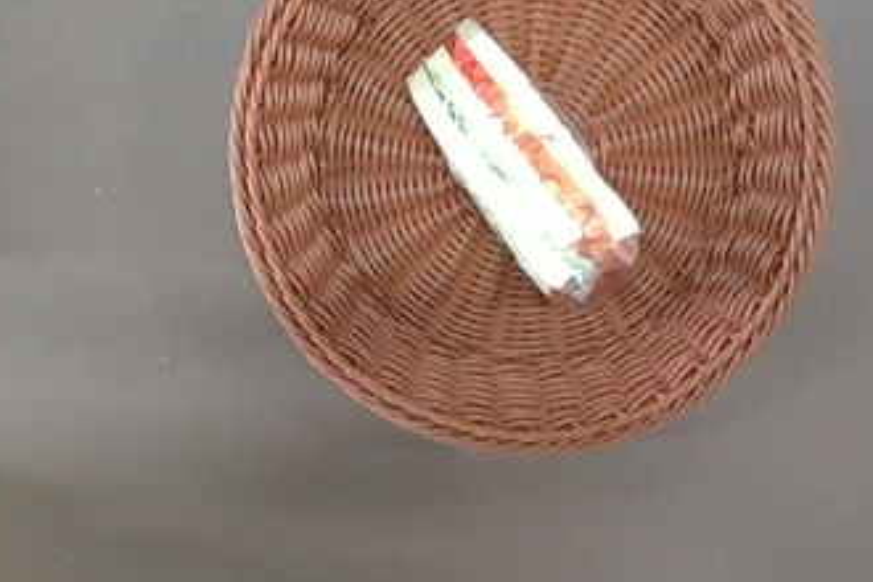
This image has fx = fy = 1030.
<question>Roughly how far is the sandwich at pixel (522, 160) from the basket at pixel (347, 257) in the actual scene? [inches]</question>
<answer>approx. 5.3 inches</answer>
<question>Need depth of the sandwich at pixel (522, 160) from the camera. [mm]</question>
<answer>approx. 457 millimeters</answer>
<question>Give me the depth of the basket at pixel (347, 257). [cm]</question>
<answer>approx. 55.0 centimeters</answer>
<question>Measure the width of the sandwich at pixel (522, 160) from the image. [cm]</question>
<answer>approx. 5.3 centimeters</answer>
